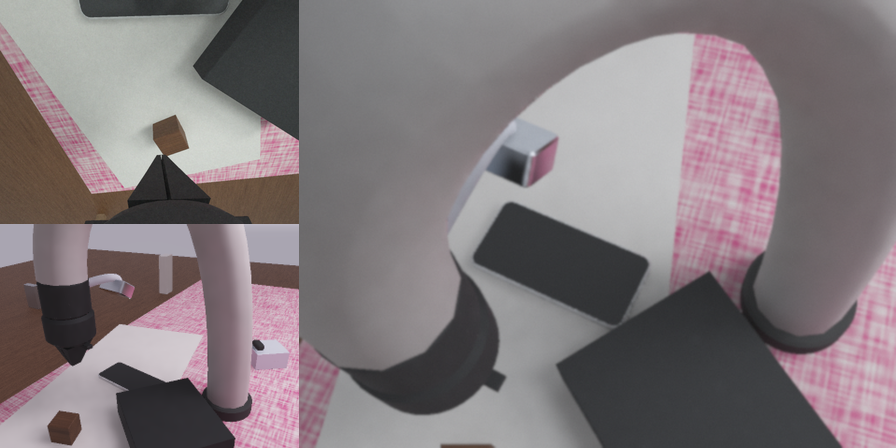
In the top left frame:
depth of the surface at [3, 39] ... 19 cm
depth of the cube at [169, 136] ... 21 cm
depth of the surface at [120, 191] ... 154 cm
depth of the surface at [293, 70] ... 16 cm
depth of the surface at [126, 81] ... 21 cm
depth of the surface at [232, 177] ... 32 cm
